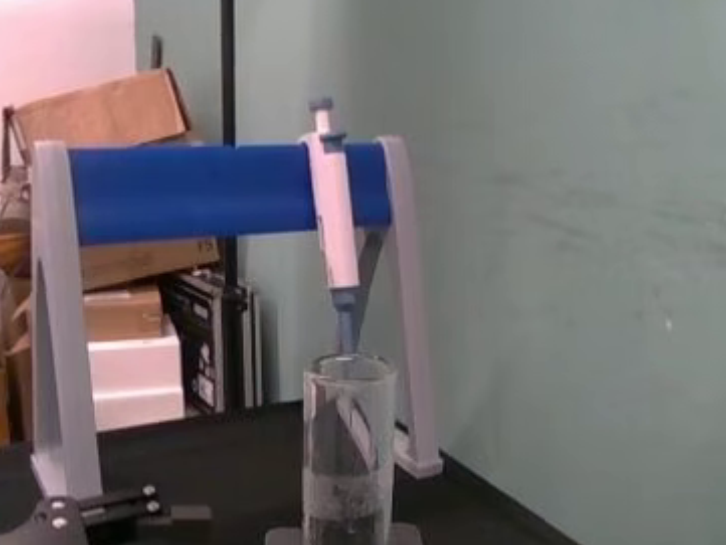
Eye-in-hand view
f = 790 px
From the camera, how far is the spot at pixel (483, 485) (mm)? Format: JSON
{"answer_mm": 659}
how much farther is the spot at pixel (322, 350) compared to the spot at pixel (471, 521)
In mm, please. Format: JSON
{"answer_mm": 949}
Roughly how far is the spot at pixel (471, 521) from the spot at pixel (312, 182) in the actual scene (mm)? Format: JSON
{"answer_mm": 284}
At what distance from the camera does the spot at pixel (312, 182) appear (mm)? Format: JSON
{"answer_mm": 615}
The spot at pixel (228, 324) — depth (mm)? Format: JSON
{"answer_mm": 1228}
